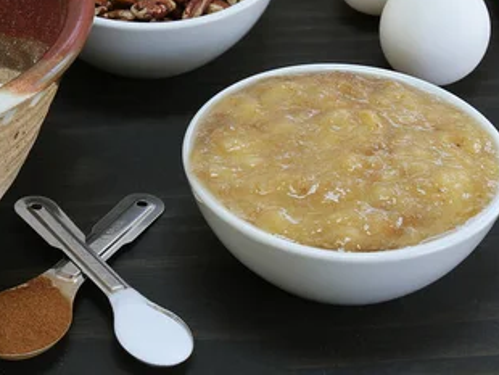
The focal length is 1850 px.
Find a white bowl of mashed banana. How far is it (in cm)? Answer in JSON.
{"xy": [345, 181], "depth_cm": 65.5}
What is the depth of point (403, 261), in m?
0.63
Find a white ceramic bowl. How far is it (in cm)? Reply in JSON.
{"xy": [335, 264], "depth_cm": 62.9}
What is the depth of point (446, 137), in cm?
68.1
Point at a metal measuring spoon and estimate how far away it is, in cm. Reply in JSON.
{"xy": [71, 274], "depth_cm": 66.7}
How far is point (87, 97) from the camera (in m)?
0.77
